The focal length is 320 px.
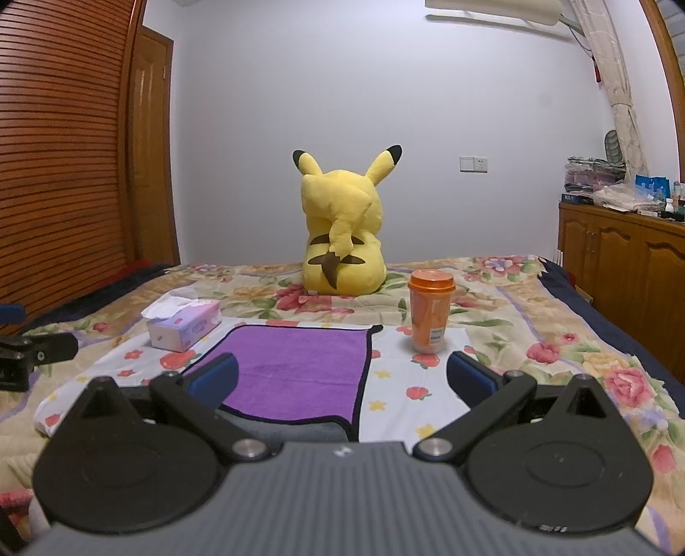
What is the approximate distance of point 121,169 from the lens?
89.6 centimetres

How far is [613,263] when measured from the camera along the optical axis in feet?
3.588

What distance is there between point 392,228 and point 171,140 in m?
1.644

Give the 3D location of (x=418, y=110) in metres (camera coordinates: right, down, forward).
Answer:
(0.429, -0.985, 1.611)

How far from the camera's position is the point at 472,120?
1578mm

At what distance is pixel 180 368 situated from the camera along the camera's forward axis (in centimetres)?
48.4

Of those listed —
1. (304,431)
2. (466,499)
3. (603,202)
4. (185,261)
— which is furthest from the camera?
(185,261)

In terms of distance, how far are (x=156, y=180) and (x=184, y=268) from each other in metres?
1.064

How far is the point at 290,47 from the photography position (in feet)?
5.166

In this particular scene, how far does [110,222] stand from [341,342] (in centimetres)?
93.5

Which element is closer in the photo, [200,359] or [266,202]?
[200,359]

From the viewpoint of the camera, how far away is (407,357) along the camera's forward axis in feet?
1.727

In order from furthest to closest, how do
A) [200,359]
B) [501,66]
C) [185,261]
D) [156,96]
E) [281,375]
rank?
[185,261], [156,96], [501,66], [200,359], [281,375]

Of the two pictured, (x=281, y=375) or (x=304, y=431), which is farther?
(x=281, y=375)

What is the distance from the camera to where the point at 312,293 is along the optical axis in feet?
2.945

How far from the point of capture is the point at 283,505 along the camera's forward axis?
0.133 feet

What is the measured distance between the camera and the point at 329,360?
0.518 meters

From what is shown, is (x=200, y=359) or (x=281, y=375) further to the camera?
(x=200, y=359)

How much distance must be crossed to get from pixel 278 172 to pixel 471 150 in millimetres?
1160

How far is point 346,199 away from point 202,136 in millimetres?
1572

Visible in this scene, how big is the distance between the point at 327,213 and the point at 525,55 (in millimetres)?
1806

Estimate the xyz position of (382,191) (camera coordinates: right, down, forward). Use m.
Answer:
(0.221, -0.514, 1.778)

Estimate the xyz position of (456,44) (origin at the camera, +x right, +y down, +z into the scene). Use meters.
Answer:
(0.679, -1.438, 1.444)
